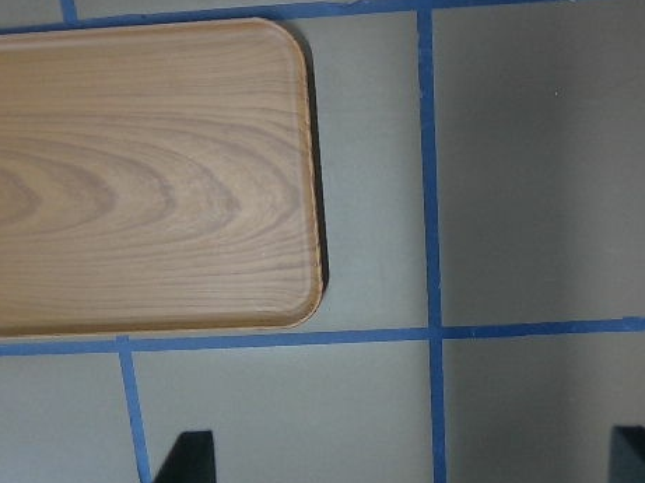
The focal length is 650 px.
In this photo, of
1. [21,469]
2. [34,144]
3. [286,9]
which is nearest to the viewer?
[286,9]

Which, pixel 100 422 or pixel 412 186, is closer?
pixel 412 186

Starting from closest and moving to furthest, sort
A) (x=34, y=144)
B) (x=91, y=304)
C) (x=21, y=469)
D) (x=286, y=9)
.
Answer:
1. (x=286, y=9)
2. (x=34, y=144)
3. (x=91, y=304)
4. (x=21, y=469)

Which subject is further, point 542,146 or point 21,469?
point 21,469

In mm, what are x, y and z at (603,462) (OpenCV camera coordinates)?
(223, 175, 511)

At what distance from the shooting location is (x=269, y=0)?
0.434m

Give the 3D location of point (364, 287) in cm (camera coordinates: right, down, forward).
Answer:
(3.2, 3.5, 48.8)

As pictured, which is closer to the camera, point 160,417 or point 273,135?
point 273,135

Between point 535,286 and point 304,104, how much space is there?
21.5 cm

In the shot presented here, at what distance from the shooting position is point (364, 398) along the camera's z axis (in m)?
0.514

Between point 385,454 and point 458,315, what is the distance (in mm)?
132

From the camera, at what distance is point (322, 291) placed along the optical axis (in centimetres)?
48.4

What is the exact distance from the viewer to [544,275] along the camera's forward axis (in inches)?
18.54

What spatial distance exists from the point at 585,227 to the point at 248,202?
24.5 cm

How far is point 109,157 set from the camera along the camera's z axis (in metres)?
0.476

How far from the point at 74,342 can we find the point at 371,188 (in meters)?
0.263

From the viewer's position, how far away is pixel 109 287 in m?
0.506

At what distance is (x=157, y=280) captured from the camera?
50.1 cm

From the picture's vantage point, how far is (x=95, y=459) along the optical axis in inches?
21.83

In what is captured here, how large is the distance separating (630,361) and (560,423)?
0.072m

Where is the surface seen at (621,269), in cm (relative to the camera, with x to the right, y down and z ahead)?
(21.8, 2.1, 46.4)

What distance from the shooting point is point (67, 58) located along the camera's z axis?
0.458 meters

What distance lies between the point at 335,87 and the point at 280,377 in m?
0.228
